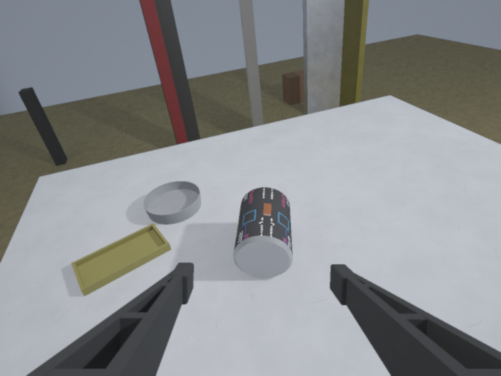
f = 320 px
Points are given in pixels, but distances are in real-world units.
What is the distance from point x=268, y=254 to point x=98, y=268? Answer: 25.2 cm
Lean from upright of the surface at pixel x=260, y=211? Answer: 87°
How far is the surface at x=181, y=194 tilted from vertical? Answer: 90°
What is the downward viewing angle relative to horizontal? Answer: 34°
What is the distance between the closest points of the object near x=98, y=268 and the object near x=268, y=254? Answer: 10.7 cm
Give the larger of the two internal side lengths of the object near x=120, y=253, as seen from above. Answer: 11.8 cm
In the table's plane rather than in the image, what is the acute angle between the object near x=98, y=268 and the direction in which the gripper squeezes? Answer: 35°
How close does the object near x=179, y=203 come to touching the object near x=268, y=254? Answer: 9.2 cm
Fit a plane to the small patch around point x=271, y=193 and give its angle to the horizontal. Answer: 19°
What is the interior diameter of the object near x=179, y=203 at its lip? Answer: 9.6 cm
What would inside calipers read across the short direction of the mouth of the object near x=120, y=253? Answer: 5.5 cm
